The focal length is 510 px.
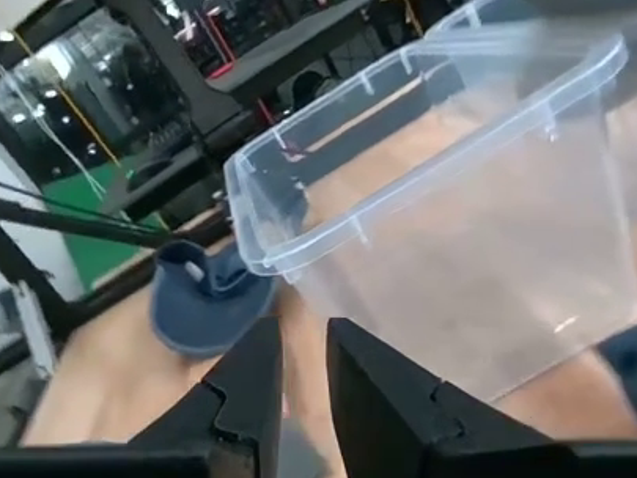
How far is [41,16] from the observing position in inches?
132.78

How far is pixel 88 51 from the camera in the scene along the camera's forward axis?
3425 mm

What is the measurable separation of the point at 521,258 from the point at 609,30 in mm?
106

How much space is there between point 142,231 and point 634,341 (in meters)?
0.68

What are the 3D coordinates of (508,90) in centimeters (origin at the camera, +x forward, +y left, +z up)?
(34.0, -12.0, 9.4)

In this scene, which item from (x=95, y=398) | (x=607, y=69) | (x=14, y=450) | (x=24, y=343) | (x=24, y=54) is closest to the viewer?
(x=14, y=450)

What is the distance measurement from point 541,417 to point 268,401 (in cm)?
24.2

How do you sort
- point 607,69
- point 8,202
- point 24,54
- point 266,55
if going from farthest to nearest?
point 24,54
point 266,55
point 8,202
point 607,69

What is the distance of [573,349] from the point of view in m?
0.29

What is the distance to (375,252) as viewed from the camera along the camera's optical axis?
8.93 inches

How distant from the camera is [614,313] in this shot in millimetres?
288

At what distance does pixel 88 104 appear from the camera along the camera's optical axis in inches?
138.12

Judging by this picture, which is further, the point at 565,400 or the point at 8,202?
the point at 8,202

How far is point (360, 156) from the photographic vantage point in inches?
17.95

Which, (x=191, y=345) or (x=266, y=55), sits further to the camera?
(x=266, y=55)

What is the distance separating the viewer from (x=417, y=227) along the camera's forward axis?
0.746 feet

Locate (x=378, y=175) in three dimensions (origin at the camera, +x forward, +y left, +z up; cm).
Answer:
(46.1, -5.1, 5.6)

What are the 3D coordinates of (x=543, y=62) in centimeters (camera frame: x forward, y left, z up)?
(28.0, -11.6, 9.2)

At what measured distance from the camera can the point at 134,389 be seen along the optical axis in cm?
50.4

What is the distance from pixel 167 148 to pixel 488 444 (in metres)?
1.30

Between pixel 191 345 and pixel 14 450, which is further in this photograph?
pixel 191 345

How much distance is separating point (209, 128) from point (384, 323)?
1.668 ft

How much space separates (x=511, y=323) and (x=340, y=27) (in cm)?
103.9
